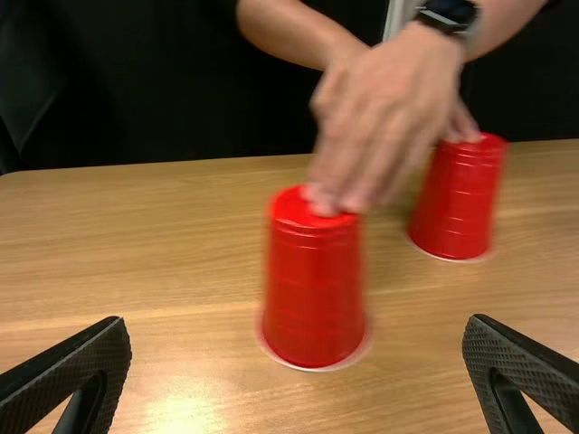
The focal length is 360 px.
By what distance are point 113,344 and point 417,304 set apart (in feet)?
0.933

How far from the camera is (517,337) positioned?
7.0 cm

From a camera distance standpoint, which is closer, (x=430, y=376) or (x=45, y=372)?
(x=45, y=372)

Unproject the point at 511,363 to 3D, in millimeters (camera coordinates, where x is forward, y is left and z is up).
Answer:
(65, -41, -27)

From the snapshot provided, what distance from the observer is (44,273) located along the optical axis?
1.166 ft

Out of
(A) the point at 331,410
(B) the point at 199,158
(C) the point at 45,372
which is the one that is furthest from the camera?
(B) the point at 199,158

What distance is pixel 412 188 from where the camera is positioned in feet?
1.651

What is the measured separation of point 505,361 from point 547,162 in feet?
2.120

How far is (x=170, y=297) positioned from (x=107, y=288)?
66 millimetres

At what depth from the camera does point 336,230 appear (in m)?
0.224

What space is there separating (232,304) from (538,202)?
420mm

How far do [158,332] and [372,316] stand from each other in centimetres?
17.9

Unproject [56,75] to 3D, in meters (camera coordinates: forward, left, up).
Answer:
(0.573, 0.386, 0.229)

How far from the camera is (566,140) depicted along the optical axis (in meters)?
0.663

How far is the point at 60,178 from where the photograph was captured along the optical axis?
1.811 ft

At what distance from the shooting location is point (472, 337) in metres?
0.077

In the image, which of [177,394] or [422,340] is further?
[422,340]

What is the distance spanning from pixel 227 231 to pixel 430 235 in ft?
0.740

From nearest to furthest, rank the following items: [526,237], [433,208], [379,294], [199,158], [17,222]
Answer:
[379,294] < [433,208] < [526,237] < [17,222] < [199,158]

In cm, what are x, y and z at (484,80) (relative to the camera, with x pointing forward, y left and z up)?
(64.6, -35.3, 24.8)

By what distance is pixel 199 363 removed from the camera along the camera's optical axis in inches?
10.37

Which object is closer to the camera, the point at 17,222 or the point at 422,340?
the point at 422,340

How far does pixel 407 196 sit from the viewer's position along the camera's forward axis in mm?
482
